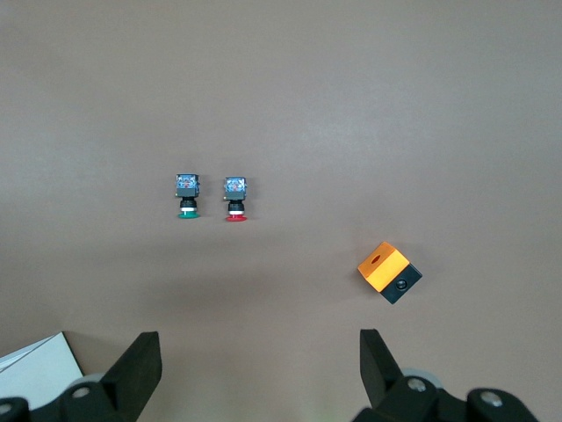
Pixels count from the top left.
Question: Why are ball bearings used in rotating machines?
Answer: They reduce friction between moving parts so that shafts can turn smoothly.

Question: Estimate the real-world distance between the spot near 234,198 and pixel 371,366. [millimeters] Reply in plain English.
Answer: Straight line: 486 millimetres.

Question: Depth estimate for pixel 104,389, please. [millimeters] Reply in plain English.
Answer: The camera is 109 millimetres from pixel 104,389.

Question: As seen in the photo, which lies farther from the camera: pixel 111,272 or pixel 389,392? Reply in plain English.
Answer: The farther one is pixel 111,272.

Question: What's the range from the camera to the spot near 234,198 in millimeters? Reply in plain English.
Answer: Close to 599 millimetres.

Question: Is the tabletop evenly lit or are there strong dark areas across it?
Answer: Fairly even, soft lighting

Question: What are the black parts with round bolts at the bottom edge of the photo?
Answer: Gripper fingers

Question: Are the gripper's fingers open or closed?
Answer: Open

